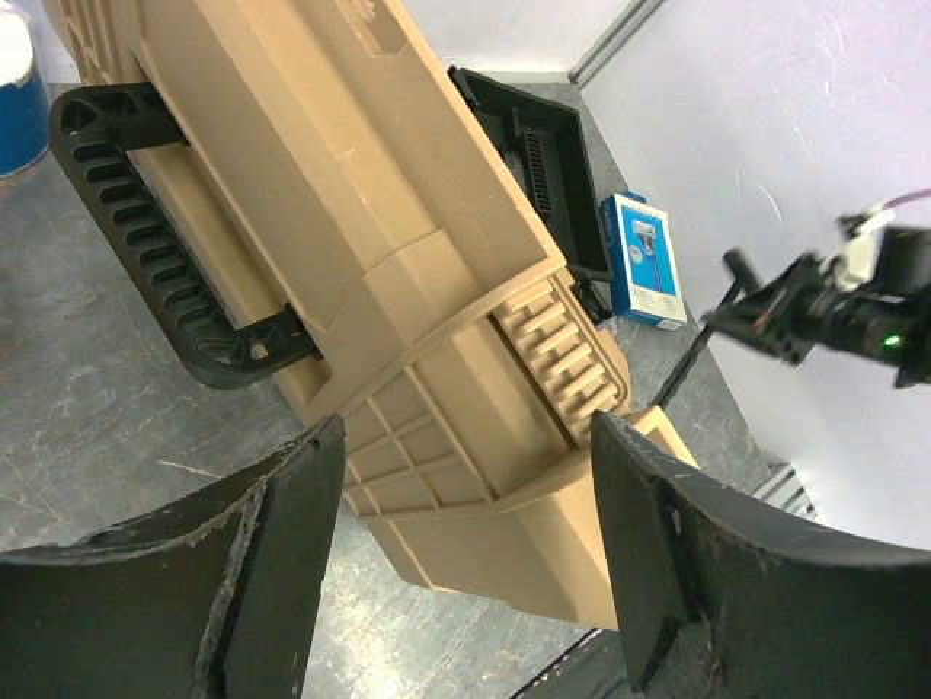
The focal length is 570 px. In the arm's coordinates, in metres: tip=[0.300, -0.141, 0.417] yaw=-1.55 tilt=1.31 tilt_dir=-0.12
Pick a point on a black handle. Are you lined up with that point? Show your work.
Black handle: at (105, 123)
Going straight down, the gripper lands at: (242, 547)
Gap right in the picture ≈ -0.117 m
Gap up in the picture ≈ 0.138 m
Picture right, in the arm's axes = (cos(yaw), sin(yaw)) = (cos(-1.55), sin(-1.55)) = (0.021, -1.000)
Picture up, in the arm's axes = (-sin(yaw), cos(yaw)) = (1.000, 0.021)
Move = gap right * picture right + gap up * picture up = -0.117 * (0.021, -1.000) + 0.138 * (1.000, 0.021) = (0.136, 0.120) m
New position = tip + move = (0.300, -0.141) + (0.136, 0.120) = (0.436, -0.021) m
Length of the move = sqrt(0.136^2 + 0.120^2) = 0.181 m
Lined up (within 0.02 m)? 0.181 >= 0.02, so no
